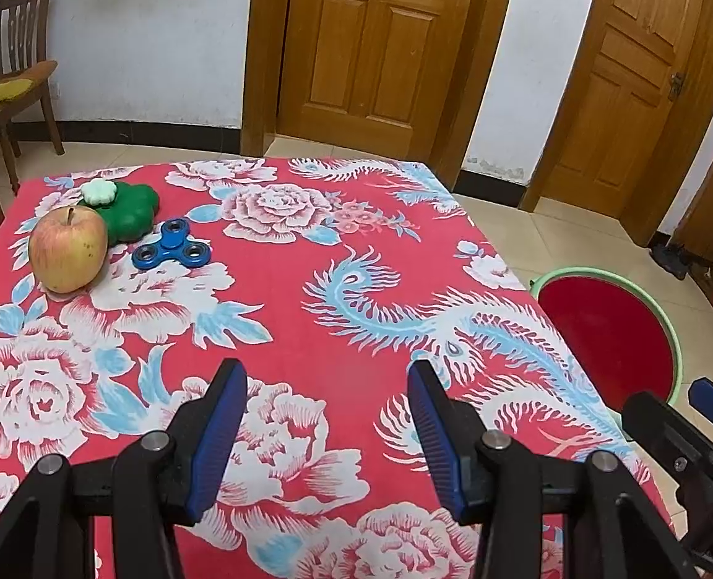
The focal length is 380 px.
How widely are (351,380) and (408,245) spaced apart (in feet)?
0.560

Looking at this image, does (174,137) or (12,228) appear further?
(174,137)

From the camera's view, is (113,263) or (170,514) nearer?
(170,514)

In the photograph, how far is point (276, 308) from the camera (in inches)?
11.49

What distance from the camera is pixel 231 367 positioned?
11.1 cm

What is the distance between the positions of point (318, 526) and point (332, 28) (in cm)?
178.1

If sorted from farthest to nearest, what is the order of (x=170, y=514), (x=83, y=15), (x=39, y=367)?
(x=83, y=15)
(x=39, y=367)
(x=170, y=514)

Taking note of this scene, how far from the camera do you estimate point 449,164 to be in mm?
1584

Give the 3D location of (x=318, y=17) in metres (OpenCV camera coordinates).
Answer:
(-0.151, -1.207, 1.373)

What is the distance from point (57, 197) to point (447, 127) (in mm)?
1545

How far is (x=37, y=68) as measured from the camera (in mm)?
992

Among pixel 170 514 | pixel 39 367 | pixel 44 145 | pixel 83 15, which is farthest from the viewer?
pixel 44 145

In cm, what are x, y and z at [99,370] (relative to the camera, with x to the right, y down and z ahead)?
(-17.8, 6.0, 21.8)

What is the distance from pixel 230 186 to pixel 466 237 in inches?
10.74

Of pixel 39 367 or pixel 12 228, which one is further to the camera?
pixel 12 228

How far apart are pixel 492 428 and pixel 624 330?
14.44 inches

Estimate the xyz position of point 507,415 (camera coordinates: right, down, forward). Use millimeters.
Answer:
(112, 93, 255)

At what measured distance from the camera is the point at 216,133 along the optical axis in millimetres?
1524

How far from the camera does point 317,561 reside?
16.8 centimetres

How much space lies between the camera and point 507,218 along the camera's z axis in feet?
5.298

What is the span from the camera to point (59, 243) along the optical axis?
21.9 cm

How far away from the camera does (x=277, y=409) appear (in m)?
0.232

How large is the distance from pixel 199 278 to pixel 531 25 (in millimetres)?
1538
